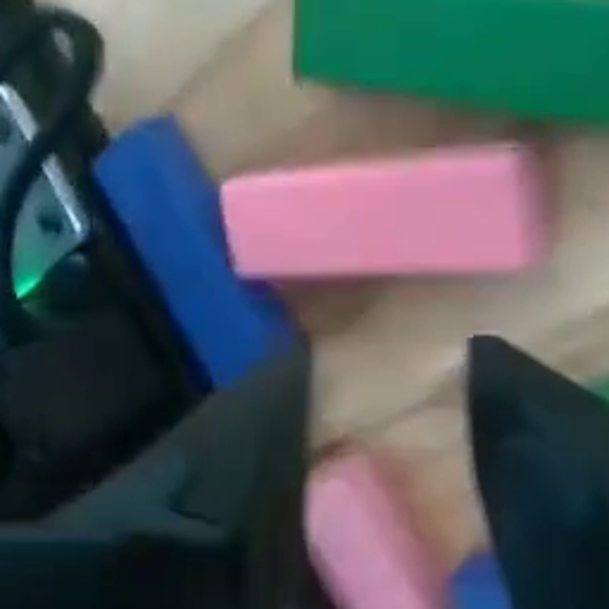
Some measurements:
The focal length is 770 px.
### For the green block at [524, 51] to be kept by the crop, which half of the frame should be trimmed off, right or left?
left

### Starting a slow upward pan at the bottom of the picture, which would a viewer see before the other: the green block at [524, 51] or the blue block at [229, 312]?
the blue block

### From the camera's view, to catch the green block at [524, 51] before it topples sideways into the blue block at [229, 312], put the support on its left or right side?
left

### Counting objects from the left edge of the photo, would the blue block at [229, 312] be counted before the pink block at [429, 212]?
yes

